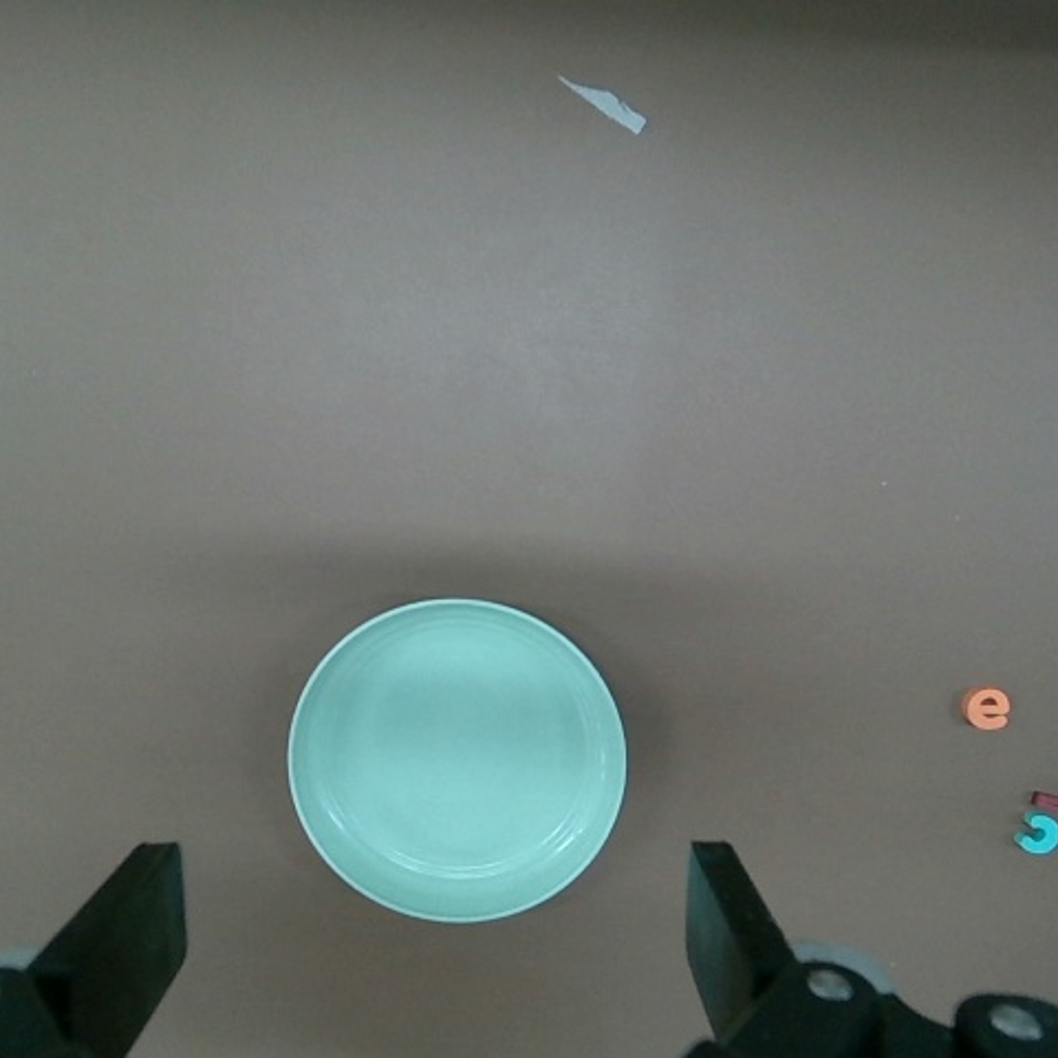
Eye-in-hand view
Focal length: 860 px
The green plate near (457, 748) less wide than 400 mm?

yes

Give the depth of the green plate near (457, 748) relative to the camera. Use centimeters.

51.9 cm

